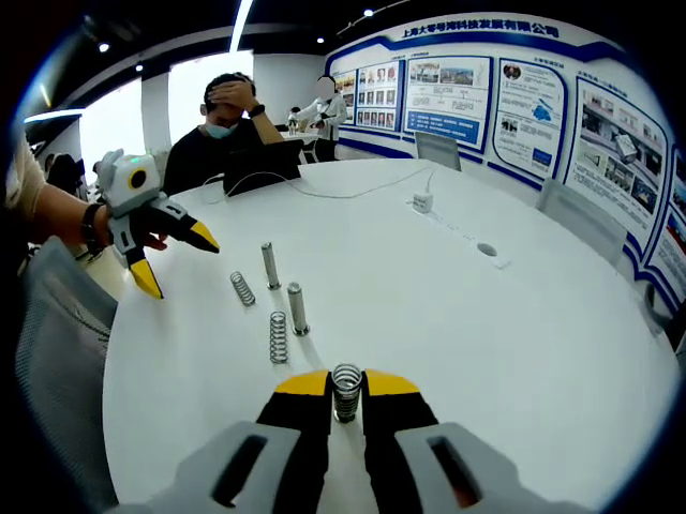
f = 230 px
What's the range from the camera to the spring @ 346,377? Use a full sentence.
The distance between the lens and the spring @ 346,377 is 11.3 cm.
From pixel 532,341, how far is the spring @ 346,377? Use a full sentence.
From pixel 532,341 to the spring @ 346,377 it is 23.6 cm.
Guess how far pixel 435,221 is from the lens. Use a full sentence.
The depth of pixel 435,221 is 42.2 cm.
